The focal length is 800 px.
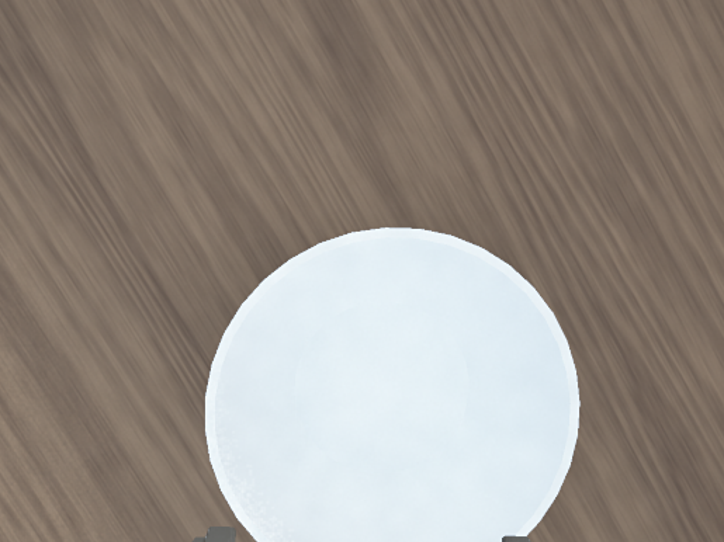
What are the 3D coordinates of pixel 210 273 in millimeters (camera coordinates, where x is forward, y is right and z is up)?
(279, -53, -1)

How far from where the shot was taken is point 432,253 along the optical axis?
257 millimetres

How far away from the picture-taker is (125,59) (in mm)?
269

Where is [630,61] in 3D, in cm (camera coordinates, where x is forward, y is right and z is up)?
(28.4, 9.4, 7.4)

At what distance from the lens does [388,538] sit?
0.896 ft

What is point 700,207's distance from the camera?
0.957 ft

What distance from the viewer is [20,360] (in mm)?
276

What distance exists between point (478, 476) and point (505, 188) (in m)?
0.101

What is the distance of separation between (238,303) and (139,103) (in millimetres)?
77

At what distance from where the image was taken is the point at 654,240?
29.2 centimetres

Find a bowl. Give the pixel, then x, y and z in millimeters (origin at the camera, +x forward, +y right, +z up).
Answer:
[391,410], at (286, 10, -50)

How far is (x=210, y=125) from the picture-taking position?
0.274m

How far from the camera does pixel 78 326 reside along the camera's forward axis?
27.7 cm
